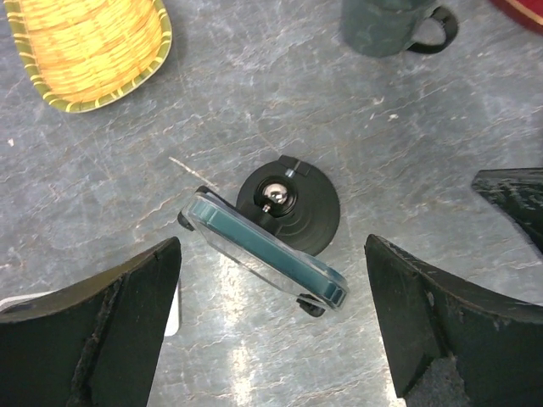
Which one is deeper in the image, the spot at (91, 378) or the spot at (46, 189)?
The more distant is the spot at (46, 189).
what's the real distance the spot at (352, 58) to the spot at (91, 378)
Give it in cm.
They're about 38.3 cm apart.
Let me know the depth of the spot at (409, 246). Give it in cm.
Close to 35.5 cm.
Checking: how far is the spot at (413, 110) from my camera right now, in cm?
Close to 36.4 cm.
